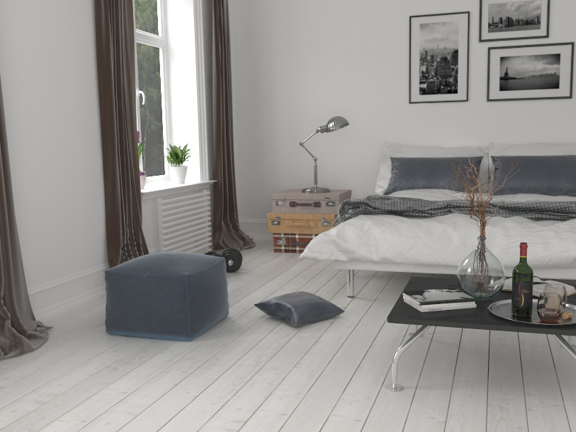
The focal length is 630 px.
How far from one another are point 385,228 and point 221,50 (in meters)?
2.85

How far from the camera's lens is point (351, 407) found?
250 cm

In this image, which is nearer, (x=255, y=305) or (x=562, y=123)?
(x=255, y=305)

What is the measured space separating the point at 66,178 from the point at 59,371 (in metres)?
1.50

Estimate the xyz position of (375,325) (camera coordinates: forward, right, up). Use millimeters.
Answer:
(3571, 494, -621)

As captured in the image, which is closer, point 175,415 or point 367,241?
point 175,415

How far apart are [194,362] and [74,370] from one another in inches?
22.0

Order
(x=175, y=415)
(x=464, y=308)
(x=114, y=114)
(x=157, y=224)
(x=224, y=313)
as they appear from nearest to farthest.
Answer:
(x=175, y=415) < (x=464, y=308) < (x=224, y=313) < (x=114, y=114) < (x=157, y=224)

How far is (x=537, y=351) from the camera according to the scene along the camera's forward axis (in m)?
3.10

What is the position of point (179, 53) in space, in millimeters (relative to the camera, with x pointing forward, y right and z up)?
(5870, -1006, 1498)

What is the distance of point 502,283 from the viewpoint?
2823 millimetres

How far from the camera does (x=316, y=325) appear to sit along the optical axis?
3.61m

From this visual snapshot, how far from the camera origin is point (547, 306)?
8.15ft

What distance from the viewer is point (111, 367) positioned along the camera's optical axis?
3.00 m

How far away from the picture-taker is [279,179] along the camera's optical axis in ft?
21.6

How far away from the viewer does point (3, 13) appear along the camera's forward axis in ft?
11.5

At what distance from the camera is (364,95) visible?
6211 mm

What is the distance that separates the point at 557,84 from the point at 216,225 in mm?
3350

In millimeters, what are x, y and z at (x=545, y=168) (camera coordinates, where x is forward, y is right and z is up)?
(5228, 2122, 394)

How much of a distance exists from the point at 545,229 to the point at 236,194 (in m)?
3.39

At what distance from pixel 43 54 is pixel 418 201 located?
266 centimetres

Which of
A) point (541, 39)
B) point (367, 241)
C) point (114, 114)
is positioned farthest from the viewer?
point (541, 39)

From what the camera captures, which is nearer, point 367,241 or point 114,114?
point 367,241
